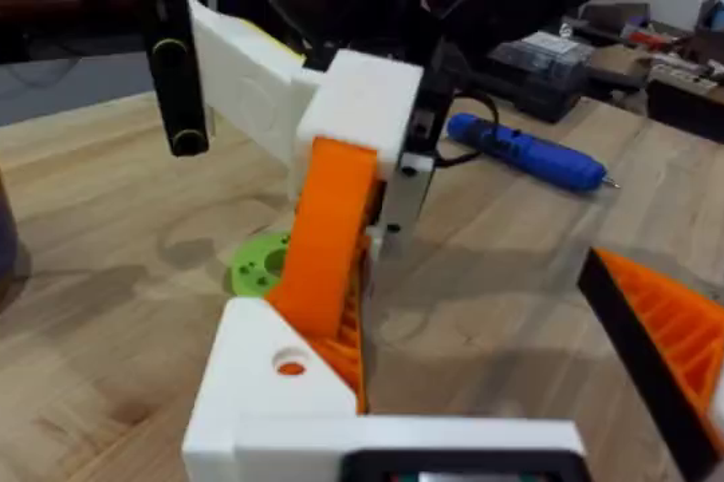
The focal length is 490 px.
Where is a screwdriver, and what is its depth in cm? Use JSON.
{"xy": [550, 161], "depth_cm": 59.6}
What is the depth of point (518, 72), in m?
0.786
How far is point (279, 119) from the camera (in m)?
0.248
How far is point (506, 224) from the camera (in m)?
0.525
